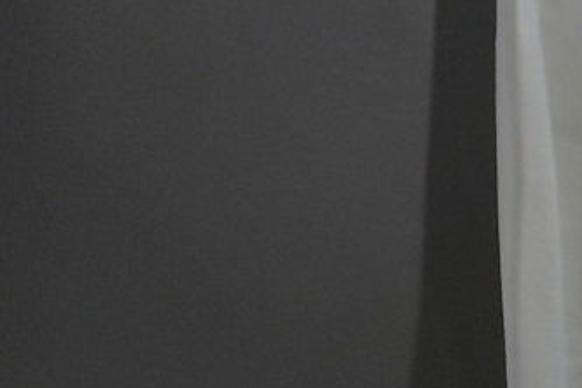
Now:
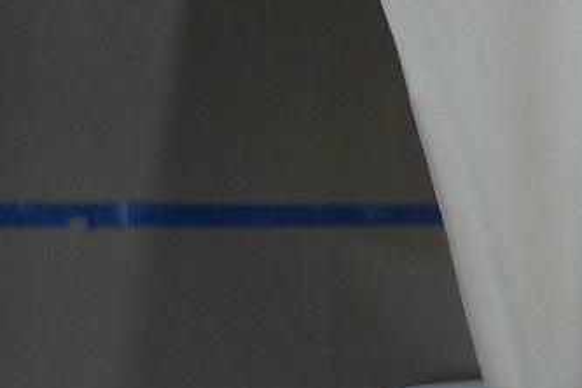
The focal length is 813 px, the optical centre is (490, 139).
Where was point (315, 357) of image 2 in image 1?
out of view
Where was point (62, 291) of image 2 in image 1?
out of view
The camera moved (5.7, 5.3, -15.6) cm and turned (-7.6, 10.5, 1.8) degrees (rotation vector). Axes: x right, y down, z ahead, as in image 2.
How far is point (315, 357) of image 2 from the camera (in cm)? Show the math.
Match in image 1: out of view, so can't triangulate
Estimated depth ≈ 36.0 cm
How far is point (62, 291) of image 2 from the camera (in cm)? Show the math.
Match in image 1: out of view, so can't triangulate
Estimated depth ≈ 32.7 cm
